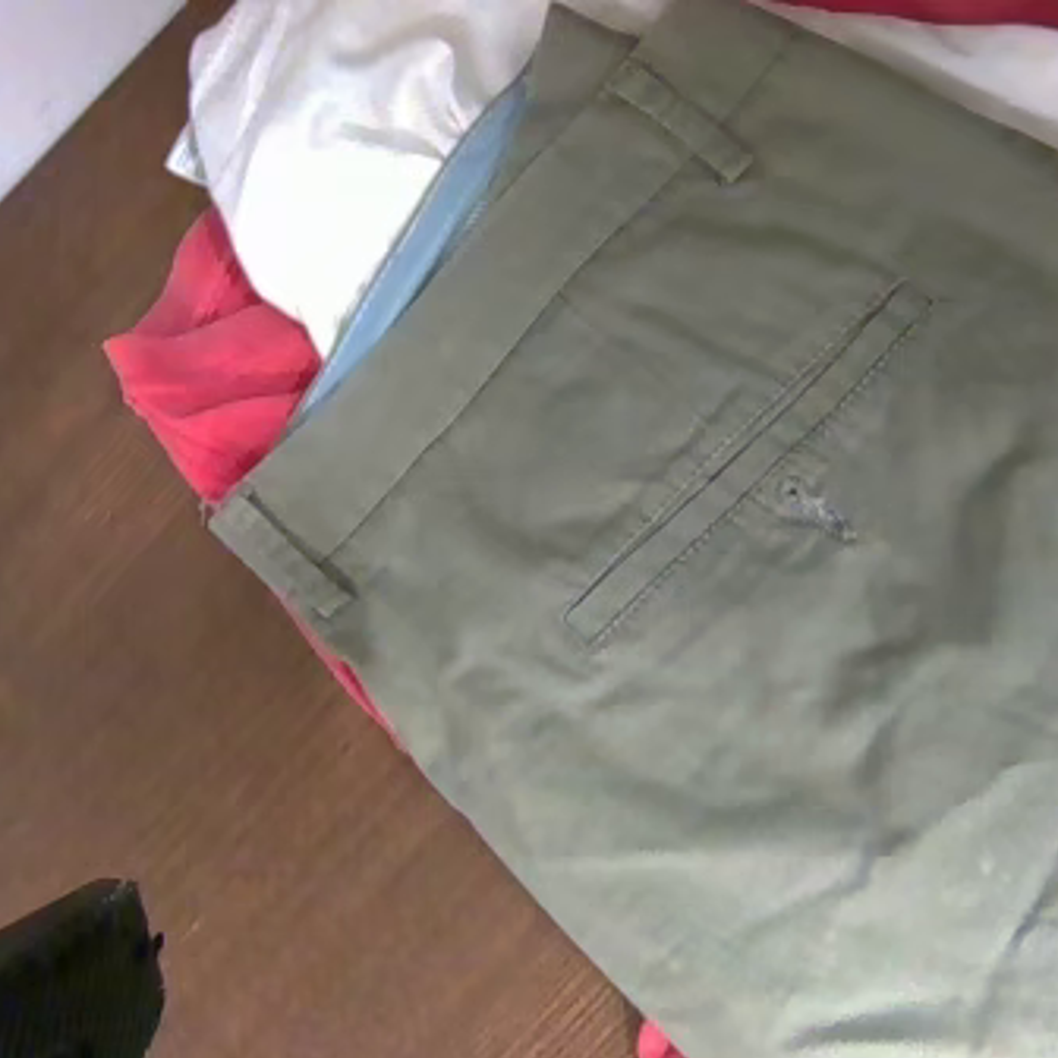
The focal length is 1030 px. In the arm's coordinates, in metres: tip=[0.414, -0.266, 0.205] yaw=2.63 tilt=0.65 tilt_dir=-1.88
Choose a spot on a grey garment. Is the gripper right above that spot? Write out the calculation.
Grey garment: at (930, 580)
Where the gripper would land: (738, 838)
Gap right in the image ≈ 0.051 m
Gap up in the image ≈ 0.066 m
Image right, in the arm's axes = (cos(yaw), sin(yaw)) = (cos(2.63), sin(2.63)) = (-0.872, 0.490)
Image up, in the arm's axes = (-sin(yaw), cos(yaw)) = (-0.490, -0.872)
Move = gap right × image right + gap up × image up = 0.051 × (-0.872, 0.490) + 0.066 × (-0.490, -0.872) = (-0.077, -0.033) m
New position = tip + move = (0.414, -0.266) + (-0.077, -0.033) = (0.337, -0.299) m
Distance to move = √((-0.077)² + (-0.033)²) = 0.084 m
Lined up (within 0.02 m)? 0.084 ≥ 0.02, so no
